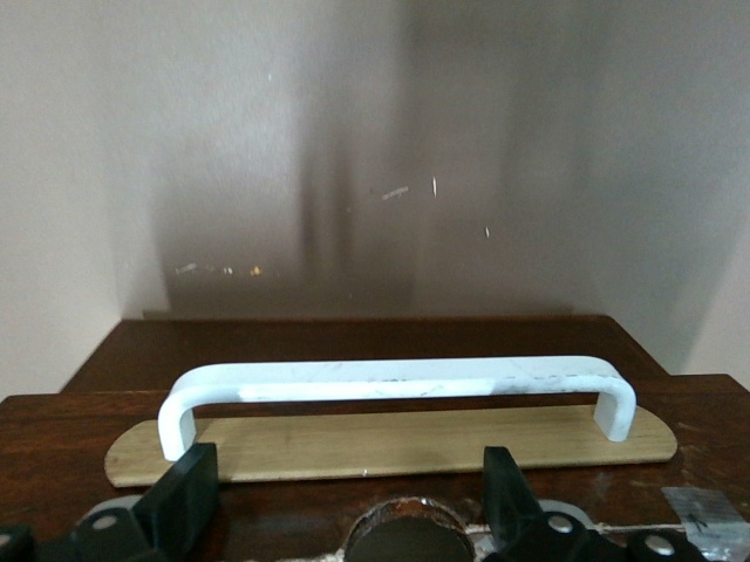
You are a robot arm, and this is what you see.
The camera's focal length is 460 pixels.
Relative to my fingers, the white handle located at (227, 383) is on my left.
